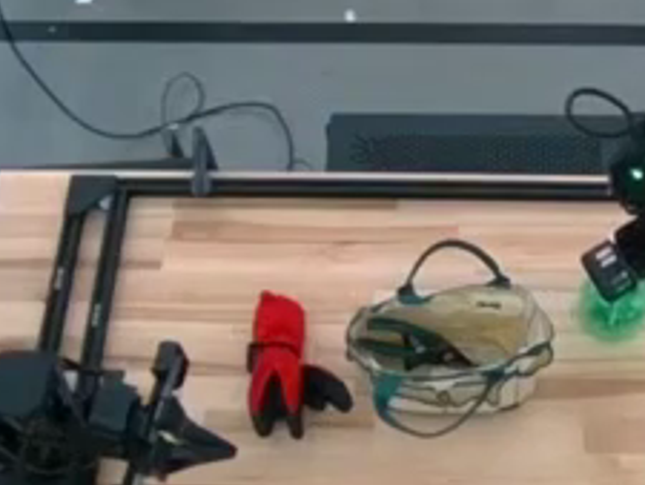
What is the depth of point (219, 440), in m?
0.87
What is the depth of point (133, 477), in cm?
85.4
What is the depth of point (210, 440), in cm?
86.4
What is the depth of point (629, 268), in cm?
90.5
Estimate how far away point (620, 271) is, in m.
0.90
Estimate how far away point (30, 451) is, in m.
0.91
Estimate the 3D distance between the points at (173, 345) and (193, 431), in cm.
8.5
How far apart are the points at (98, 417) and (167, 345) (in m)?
0.11
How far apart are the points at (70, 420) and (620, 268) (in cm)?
54.5
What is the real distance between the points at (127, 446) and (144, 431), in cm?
2.1
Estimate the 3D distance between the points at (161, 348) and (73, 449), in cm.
12.4
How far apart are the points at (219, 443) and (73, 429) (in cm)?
13.4
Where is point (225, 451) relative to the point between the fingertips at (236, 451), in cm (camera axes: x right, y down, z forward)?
-0.9, -0.1, -0.7
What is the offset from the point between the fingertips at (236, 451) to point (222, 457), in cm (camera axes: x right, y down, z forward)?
-1.2, 0.4, -0.7
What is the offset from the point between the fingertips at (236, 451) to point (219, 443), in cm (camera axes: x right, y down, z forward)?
-1.5, -0.9, -0.5
